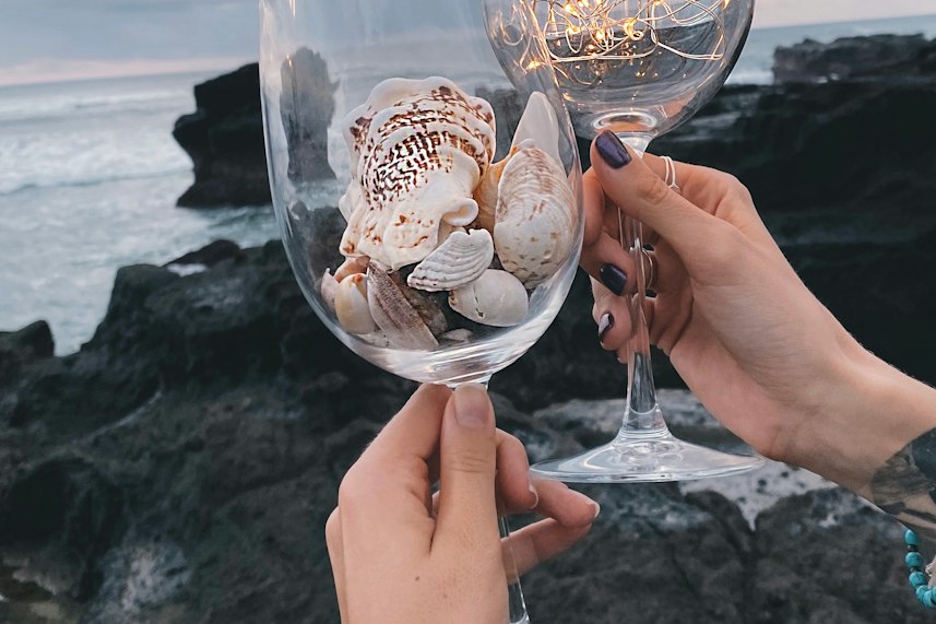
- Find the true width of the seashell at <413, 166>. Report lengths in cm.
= 3.5
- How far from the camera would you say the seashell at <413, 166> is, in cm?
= 34.1
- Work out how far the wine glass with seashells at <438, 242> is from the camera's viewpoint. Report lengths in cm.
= 33.7
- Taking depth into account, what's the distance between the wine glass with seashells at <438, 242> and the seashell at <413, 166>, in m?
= 0.020
